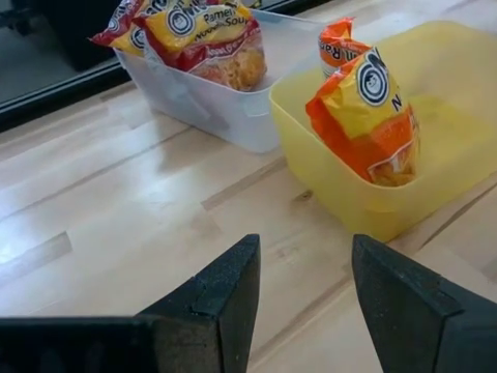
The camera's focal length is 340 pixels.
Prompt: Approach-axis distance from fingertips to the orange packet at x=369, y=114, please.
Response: about 8.8 centimetres

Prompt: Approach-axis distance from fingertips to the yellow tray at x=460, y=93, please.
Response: about 22.0 centimetres

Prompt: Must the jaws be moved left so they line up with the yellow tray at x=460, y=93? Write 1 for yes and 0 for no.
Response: 0

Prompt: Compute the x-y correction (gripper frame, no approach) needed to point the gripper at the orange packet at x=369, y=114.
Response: 4.0 centimetres to the right and 3.2 centimetres up

